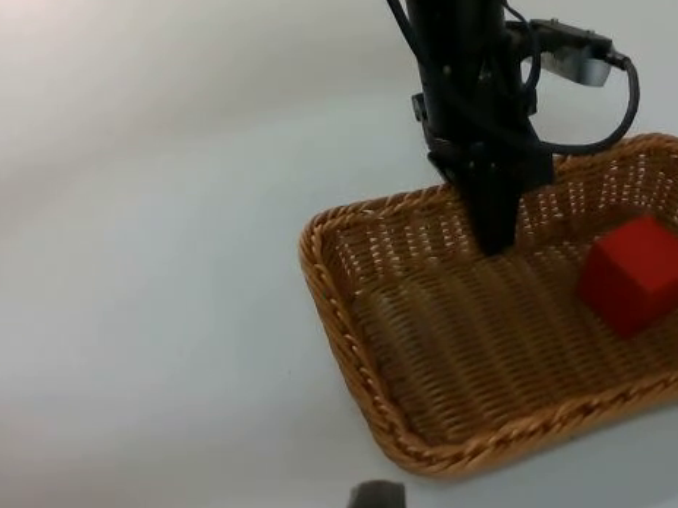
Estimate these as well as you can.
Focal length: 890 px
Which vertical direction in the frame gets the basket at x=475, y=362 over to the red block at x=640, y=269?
up
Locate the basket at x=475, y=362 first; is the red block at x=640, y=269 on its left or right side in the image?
right
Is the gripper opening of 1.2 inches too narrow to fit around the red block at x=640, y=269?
Yes.
